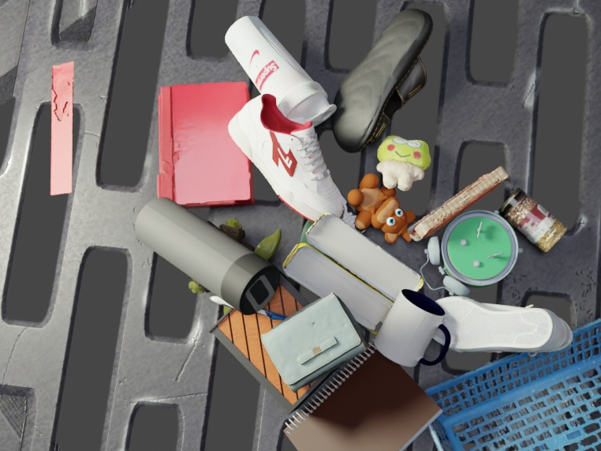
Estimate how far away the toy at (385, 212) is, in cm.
120.5
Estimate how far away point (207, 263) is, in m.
1.042
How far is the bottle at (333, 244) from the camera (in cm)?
119.2
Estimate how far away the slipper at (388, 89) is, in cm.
123.5
